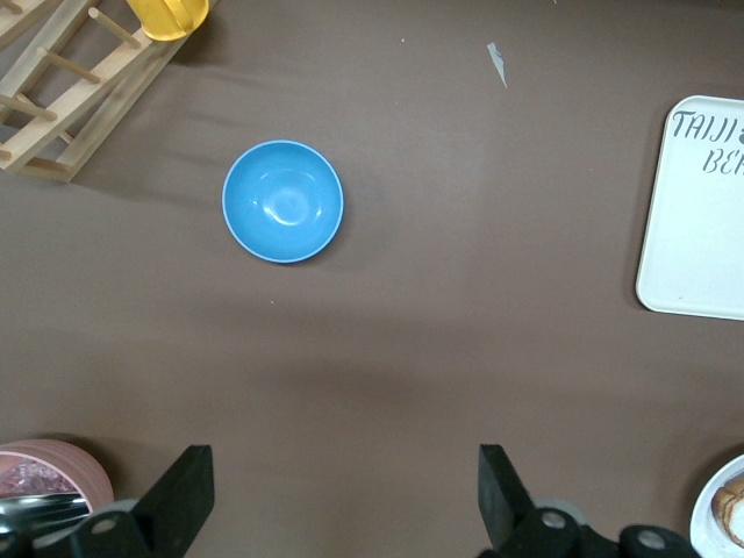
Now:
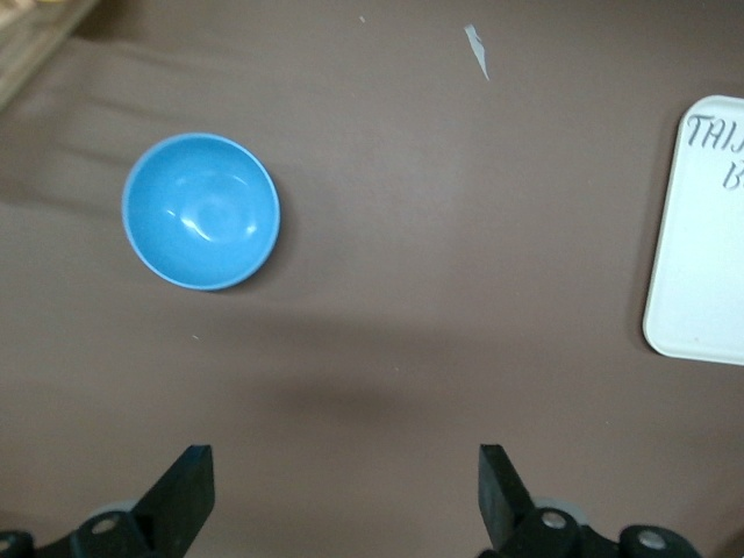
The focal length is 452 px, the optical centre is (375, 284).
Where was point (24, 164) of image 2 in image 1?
[137, 166]
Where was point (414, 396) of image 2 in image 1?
[448, 347]
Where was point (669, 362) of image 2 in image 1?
[657, 317]
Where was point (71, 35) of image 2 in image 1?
[169, 62]
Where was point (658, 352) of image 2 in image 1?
[648, 309]
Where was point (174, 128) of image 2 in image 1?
[254, 134]
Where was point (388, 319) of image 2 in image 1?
[427, 284]
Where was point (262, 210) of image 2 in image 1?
[327, 199]
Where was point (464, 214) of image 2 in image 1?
[487, 198]
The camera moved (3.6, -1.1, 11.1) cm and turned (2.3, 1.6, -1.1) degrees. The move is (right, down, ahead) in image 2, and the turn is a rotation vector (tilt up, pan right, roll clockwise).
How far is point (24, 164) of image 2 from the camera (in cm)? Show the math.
In image 1: (137, 166)
Lens distortion: small
Without the rotation = (137, 166) rotated by (-2.3, -1.6, 1.1) degrees = (125, 179)
Disparity in x = 125 - 24 = 101 px
Pixels from centre = 125 - 375 = -250 px
Depth = (focal length × move right - pixels from centre × move ahead) / disparity = (452 × 3.6 - (-250) × 11.1) / 101 = (1627.2 - (-2775)) / 101 = 4402.2 / 101 = 43.6 cm
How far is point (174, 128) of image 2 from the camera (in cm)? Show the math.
In image 1: (254, 134)
Lens distortion: small
Without the rotation = (254, 134) rotated by (-2.3, -1.6, 1.1) degrees = (245, 150)
Disparity in x = 245 - 174 = 71 px
Pixels from centre = 245 - 375 = -130 px
Depth = (focal length × move right - pixels from centre × move ahead) / disparity = (452 × 3.6 - (-130) × 11.1) / 71 = (1627.2 - (-1443)) / 71 = 3070.2 / 71 = 43.2 cm
